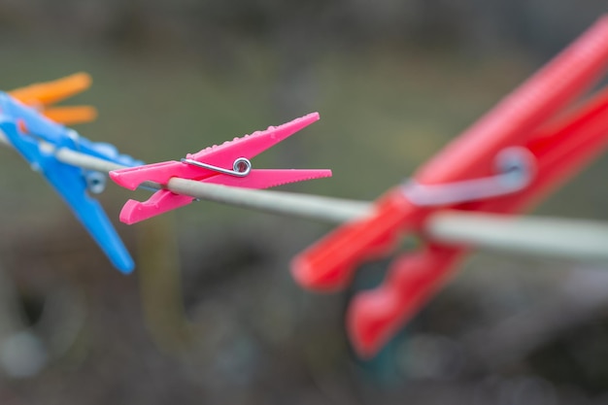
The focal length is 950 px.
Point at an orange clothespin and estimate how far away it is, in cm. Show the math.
Pixel: (56, 95)
Endpoints: (9, 92), (96, 110)
Size in the image = sqrt((96 - 9)^2 + (110 - 92)^2) = 89 px
Physical size: about 3.9 cm
Depth = focal length * physical size / size in the image = 950 * 3.9 / 89 = 41.6 cm
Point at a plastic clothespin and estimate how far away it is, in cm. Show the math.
Pixel: (215, 171)
Endpoints: (125, 204), (318, 118)
Size in the image = sqrt((318 - 125)^2 + (204 - 118)^2) = 211 px
Physical size: about 7.1 cm
Depth = focal length * physical size / size in the image = 950 * 7.1 / 211 = 32.0 cm
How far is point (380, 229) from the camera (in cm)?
31.4
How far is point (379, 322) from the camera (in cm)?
34.0
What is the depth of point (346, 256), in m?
0.31
